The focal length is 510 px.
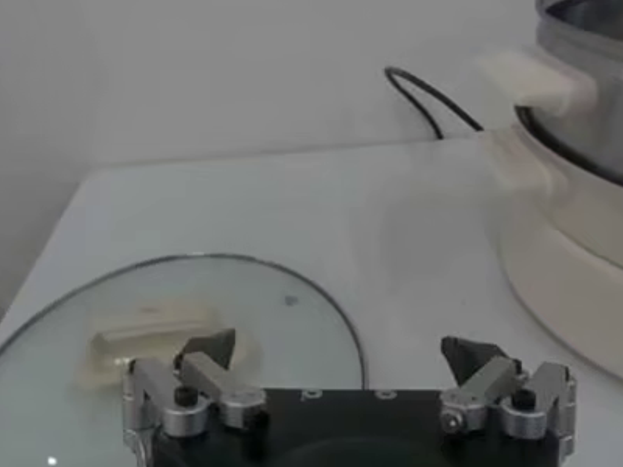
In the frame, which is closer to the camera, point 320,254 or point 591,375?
point 591,375

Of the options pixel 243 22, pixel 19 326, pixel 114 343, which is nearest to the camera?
pixel 114 343

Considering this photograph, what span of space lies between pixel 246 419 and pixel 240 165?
0.506 metres

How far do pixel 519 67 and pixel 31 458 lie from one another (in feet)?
1.282

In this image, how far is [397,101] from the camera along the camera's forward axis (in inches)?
25.11

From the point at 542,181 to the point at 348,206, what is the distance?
251 millimetres

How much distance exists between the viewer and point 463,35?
1.955 feet

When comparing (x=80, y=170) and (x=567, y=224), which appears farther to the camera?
(x=80, y=170)

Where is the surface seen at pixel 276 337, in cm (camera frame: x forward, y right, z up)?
(39.7, -2.7, -7.9)

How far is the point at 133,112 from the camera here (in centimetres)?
60.6

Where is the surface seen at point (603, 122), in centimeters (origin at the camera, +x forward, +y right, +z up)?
(29.1, 16.8, 6.4)

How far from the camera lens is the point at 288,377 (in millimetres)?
365

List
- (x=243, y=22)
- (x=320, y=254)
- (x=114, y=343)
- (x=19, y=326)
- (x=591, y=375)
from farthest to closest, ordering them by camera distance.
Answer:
(x=243, y=22) → (x=320, y=254) → (x=19, y=326) → (x=591, y=375) → (x=114, y=343)

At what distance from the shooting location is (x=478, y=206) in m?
0.544

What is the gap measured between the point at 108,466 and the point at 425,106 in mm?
523

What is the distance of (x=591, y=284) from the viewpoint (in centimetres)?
33.9

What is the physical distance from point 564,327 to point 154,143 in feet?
1.612

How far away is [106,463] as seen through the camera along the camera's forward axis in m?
0.317

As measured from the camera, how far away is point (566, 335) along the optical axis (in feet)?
1.226

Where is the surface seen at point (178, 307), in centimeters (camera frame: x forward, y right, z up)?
(34.2, -8.9, -4.9)

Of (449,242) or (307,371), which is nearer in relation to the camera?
(307,371)

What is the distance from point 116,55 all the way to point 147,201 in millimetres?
167

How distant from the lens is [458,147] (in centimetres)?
65.5
